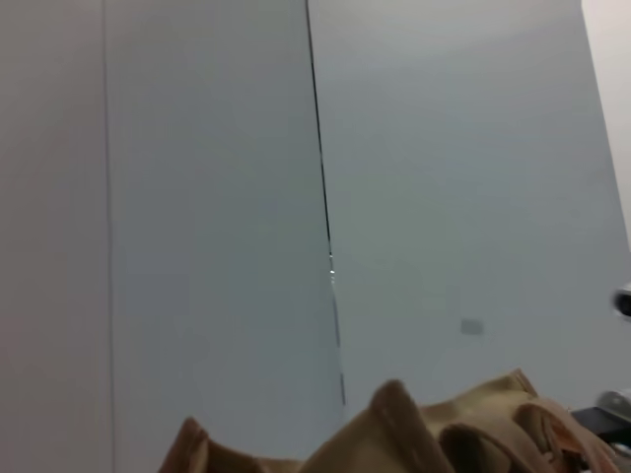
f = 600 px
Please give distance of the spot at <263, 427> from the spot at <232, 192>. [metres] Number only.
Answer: 0.310
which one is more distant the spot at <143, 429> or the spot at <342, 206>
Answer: spot at <342, 206>
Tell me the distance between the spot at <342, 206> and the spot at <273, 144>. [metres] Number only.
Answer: 0.171
